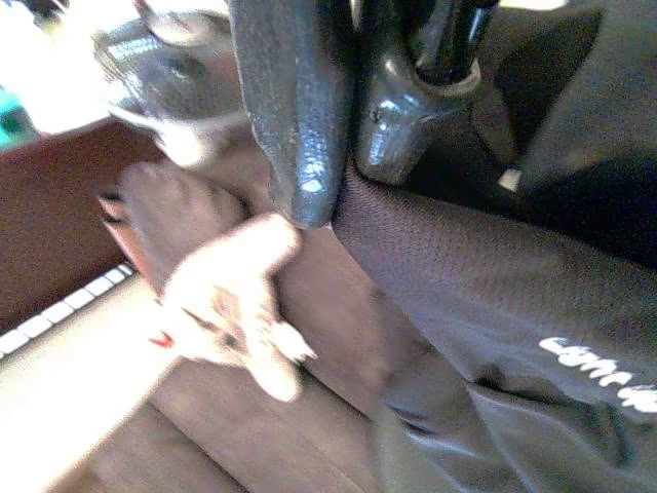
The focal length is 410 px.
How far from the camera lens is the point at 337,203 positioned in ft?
0.267

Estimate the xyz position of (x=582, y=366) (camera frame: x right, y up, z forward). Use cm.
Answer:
(5.5, -2.5, 8.7)

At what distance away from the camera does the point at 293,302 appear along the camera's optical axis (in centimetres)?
74.1

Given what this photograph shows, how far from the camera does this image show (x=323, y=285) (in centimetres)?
66.8

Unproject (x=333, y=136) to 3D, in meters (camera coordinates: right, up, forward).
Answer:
(0.001, 0.019, 0.065)

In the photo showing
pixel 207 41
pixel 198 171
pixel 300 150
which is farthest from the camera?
pixel 198 171

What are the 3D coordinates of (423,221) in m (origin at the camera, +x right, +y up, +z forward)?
(0.018, 0.006, 0.076)

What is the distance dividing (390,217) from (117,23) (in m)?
0.754

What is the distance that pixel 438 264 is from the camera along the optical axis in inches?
3.03

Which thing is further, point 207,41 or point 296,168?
point 207,41

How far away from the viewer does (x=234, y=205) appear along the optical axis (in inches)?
27.52

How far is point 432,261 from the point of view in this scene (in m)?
0.077

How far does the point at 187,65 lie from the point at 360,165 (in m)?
0.692

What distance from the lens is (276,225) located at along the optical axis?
2.126 feet

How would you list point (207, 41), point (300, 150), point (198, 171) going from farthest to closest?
point (198, 171) > point (207, 41) > point (300, 150)

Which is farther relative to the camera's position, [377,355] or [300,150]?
[377,355]

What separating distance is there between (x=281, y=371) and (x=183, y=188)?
40.0 centimetres

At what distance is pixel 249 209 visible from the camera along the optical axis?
72.3cm

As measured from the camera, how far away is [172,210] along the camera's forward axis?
0.687 meters

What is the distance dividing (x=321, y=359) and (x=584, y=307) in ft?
2.426

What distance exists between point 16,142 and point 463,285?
1.202 m

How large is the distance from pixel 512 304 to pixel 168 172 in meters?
0.729

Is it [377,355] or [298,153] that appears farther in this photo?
[377,355]
